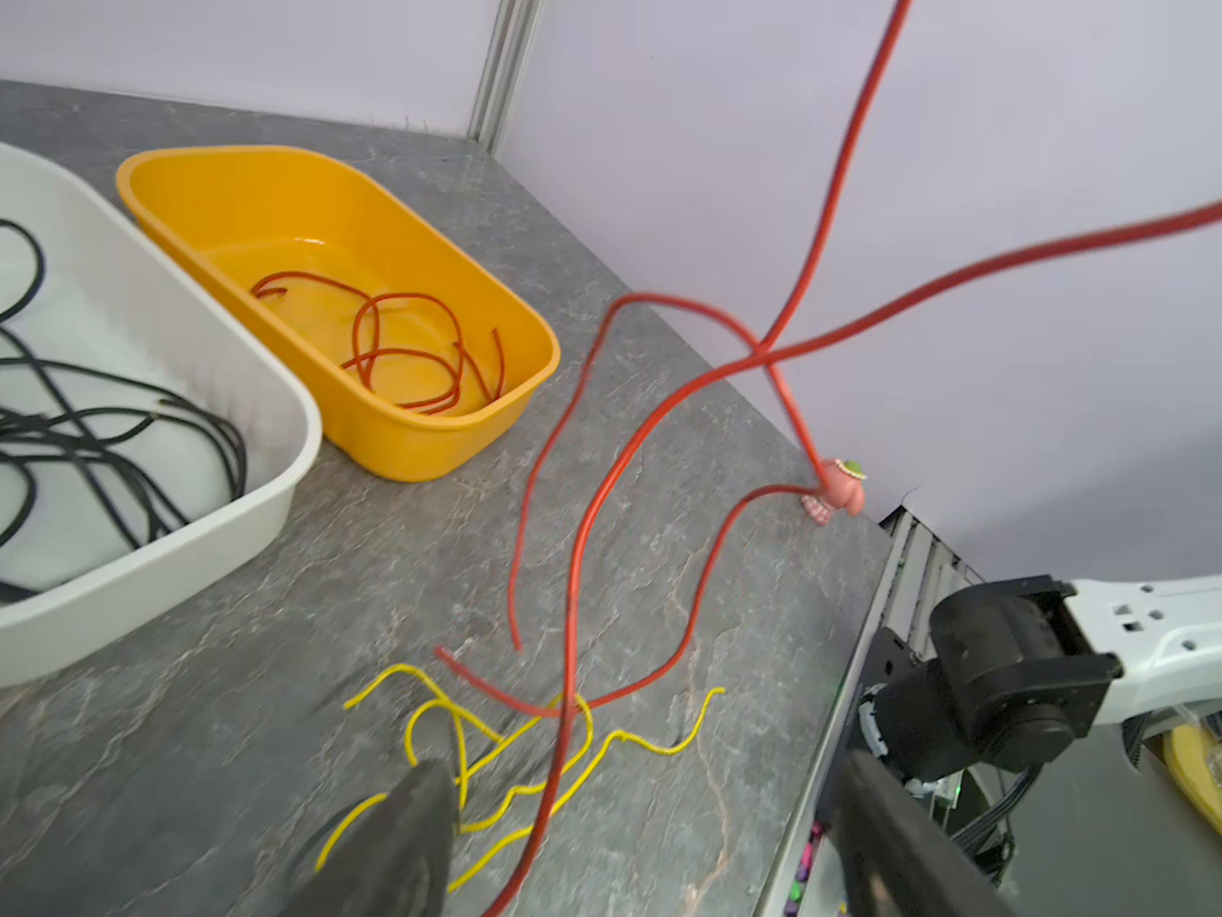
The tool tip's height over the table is nineteen centimetres.
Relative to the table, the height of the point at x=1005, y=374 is seventeen centimetres.
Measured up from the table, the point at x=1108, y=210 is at thirty-one centimetres.
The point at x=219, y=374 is four centimetres above the table.
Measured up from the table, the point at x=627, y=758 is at zero centimetres.
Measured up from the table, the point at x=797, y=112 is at twenty-three centimetres.
